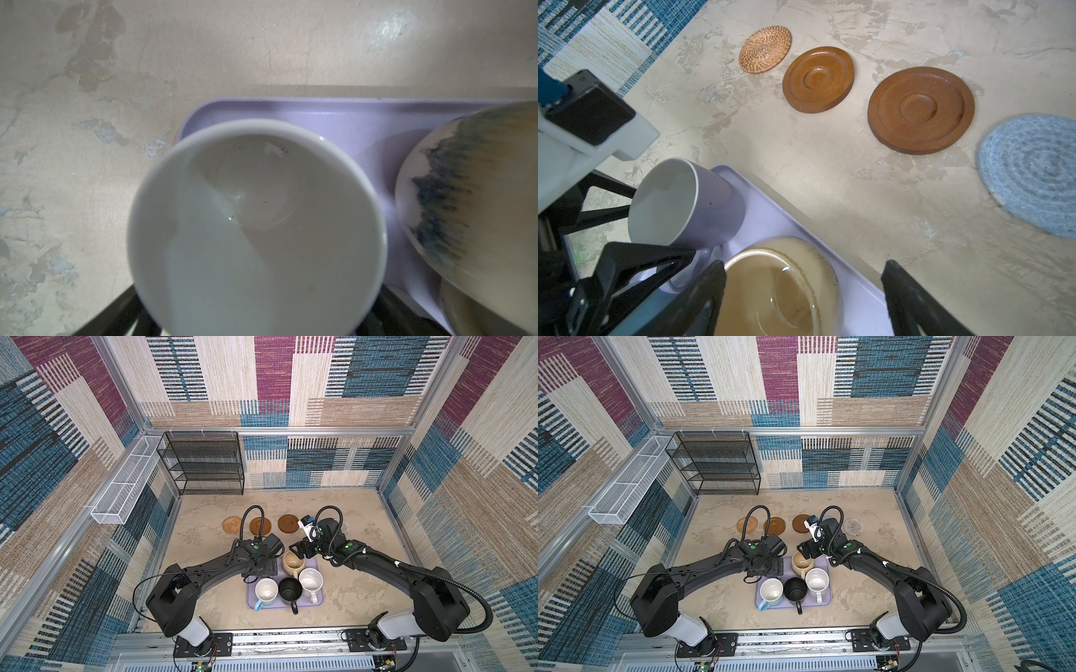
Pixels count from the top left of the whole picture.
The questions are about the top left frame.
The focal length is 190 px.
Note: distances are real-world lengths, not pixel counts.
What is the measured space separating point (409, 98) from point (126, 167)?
22.1cm

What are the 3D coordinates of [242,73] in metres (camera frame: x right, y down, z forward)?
(-0.019, -0.064, 0.133)

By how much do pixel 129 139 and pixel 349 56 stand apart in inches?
6.78

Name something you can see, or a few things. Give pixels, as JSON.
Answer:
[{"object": "lavender mug", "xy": [256, 233]}]

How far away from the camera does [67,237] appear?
0.153 metres

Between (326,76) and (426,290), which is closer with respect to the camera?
(326,76)

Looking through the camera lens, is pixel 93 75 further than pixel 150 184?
Yes

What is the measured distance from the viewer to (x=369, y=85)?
0.458ft

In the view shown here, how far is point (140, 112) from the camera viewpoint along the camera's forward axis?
0.135 m

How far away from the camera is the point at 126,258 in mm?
159

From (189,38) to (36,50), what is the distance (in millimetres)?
111

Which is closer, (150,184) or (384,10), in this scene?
(150,184)

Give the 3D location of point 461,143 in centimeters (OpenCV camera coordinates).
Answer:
(9.3, -1.2, 9.7)

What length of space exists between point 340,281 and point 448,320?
0.402ft

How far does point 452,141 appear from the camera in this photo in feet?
0.331

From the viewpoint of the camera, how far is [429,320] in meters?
0.144

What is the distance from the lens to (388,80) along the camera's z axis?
0.140m

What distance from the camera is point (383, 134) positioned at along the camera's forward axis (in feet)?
0.476
